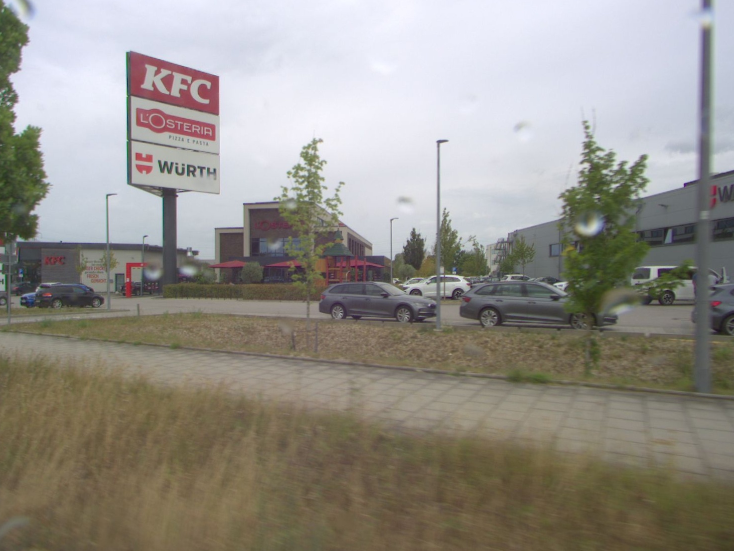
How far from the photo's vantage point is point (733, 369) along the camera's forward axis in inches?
470

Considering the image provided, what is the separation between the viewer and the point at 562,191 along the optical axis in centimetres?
1110

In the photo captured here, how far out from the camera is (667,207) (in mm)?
34028

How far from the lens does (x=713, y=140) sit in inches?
235

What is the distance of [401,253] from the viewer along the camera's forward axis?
49.1 meters

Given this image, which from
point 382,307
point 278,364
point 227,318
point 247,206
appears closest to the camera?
point 278,364

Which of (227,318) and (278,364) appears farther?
(227,318)

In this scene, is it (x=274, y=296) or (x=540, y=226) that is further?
(x=540, y=226)

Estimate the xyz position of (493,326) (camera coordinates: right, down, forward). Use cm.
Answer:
(403, 159, 1617)

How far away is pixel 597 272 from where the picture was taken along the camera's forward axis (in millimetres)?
10358

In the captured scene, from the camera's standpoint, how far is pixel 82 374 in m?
6.38

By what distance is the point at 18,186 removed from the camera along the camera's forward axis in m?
5.79

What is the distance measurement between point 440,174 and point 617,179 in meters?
7.07

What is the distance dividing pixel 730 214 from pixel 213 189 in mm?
37362

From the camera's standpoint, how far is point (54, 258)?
5933 centimetres

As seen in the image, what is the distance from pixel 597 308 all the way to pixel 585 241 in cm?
150

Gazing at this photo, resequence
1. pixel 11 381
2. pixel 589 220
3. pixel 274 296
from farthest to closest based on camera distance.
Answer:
pixel 274 296 → pixel 589 220 → pixel 11 381

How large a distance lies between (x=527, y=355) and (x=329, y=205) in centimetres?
672

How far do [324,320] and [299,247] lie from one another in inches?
218

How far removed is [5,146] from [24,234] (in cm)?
129

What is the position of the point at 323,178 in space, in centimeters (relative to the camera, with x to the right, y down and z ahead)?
(-123, -261, 1369)

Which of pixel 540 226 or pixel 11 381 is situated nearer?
pixel 11 381

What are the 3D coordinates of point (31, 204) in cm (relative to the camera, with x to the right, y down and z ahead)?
(-432, -88, 595)
